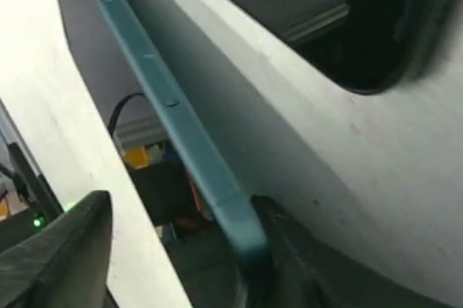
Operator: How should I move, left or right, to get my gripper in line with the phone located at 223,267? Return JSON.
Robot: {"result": "right"}
